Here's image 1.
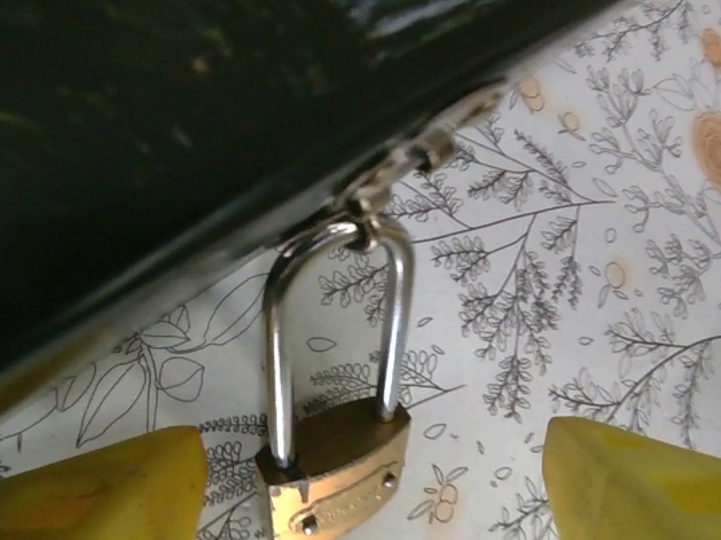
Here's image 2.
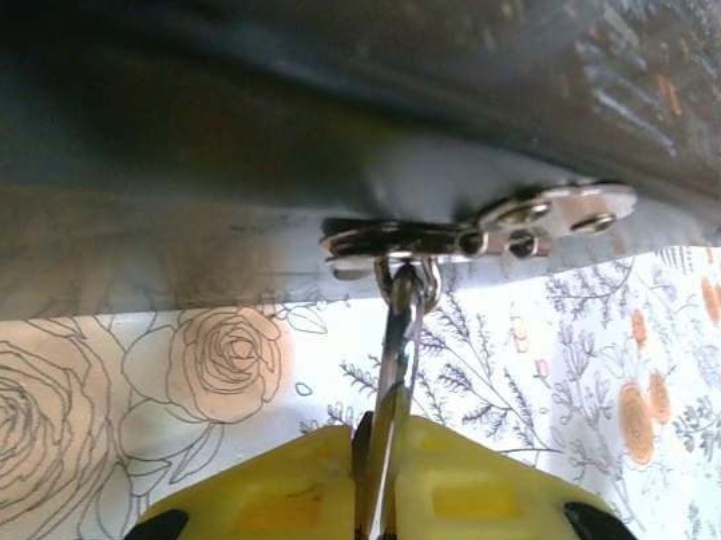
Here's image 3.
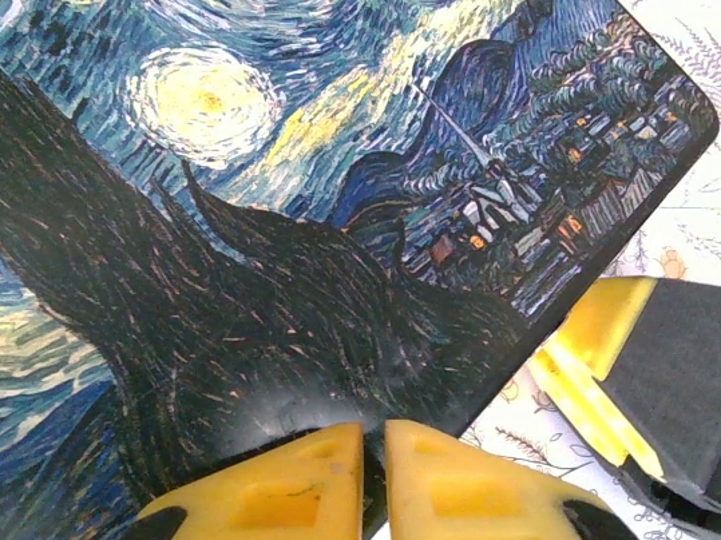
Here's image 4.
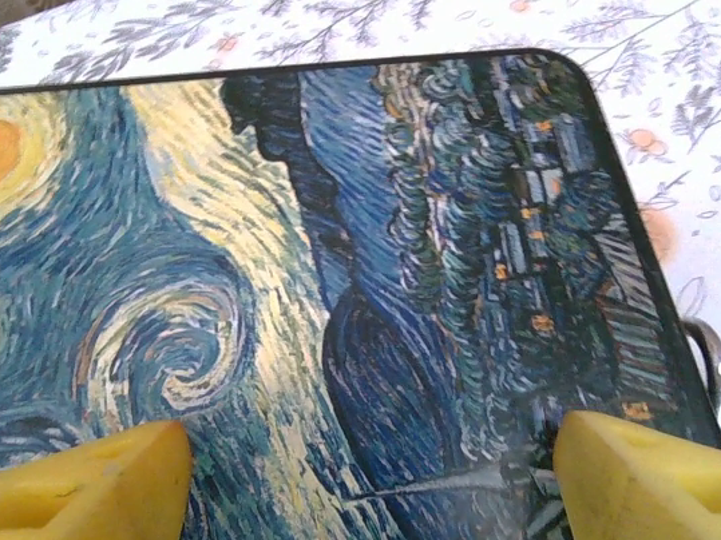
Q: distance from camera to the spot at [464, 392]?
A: ~9.6cm
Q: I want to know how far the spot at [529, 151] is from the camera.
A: ~12.2cm
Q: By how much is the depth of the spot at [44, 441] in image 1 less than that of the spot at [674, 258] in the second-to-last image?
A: 17.7cm
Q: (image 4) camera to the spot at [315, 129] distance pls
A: ~12.2cm
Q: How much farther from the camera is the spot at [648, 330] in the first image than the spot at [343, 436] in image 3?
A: 8.9cm
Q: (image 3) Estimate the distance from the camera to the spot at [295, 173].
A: ~11.0cm
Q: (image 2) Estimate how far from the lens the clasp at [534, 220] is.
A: ~6.5cm
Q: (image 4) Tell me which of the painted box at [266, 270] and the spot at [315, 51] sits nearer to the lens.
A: the painted box at [266, 270]
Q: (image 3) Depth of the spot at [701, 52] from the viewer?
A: ~35.7cm
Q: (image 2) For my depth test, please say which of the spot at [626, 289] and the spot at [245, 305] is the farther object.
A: the spot at [626, 289]
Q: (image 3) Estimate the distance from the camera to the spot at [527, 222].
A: ~12.7cm
